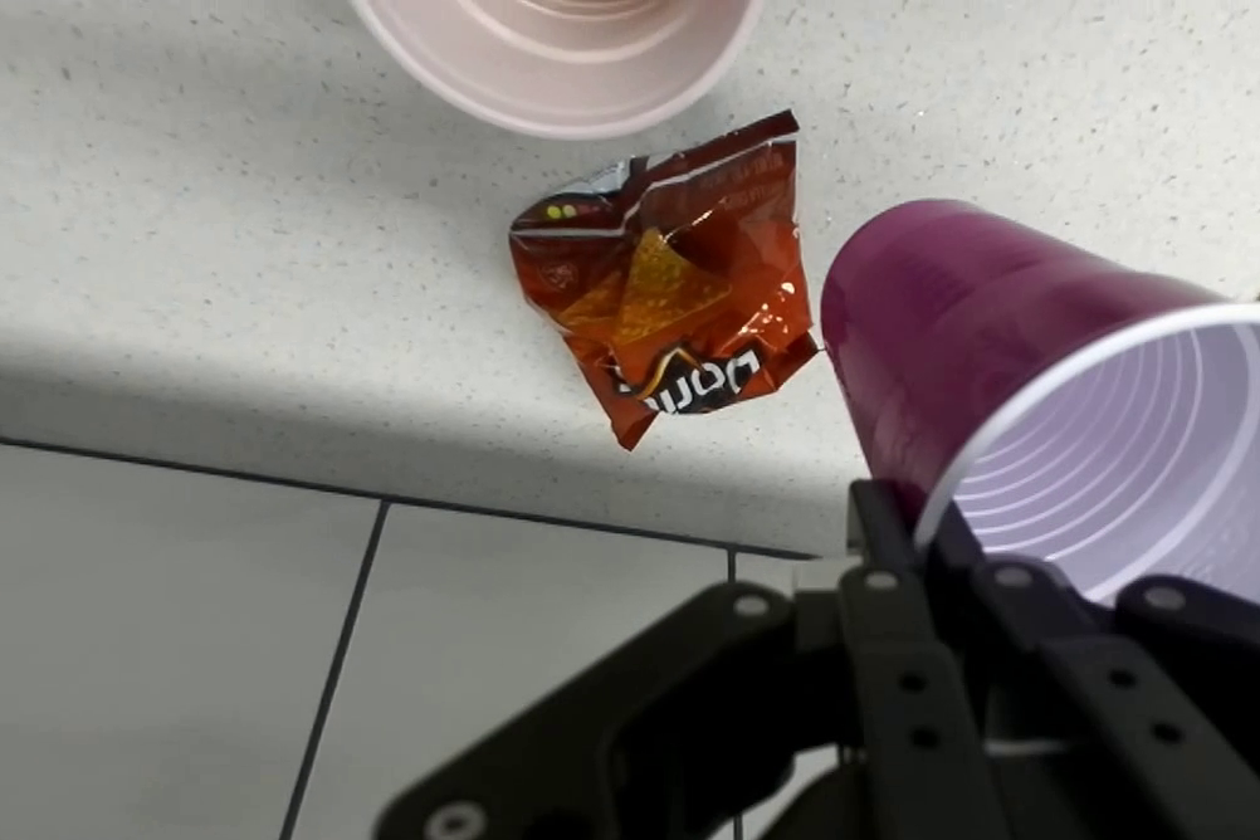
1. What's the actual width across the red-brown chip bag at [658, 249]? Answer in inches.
3.8 in
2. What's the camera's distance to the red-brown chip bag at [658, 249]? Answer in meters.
0.327 m
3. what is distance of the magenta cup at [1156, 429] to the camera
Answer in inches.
7.9 in
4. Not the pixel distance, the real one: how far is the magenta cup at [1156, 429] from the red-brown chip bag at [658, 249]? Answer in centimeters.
18.5 cm
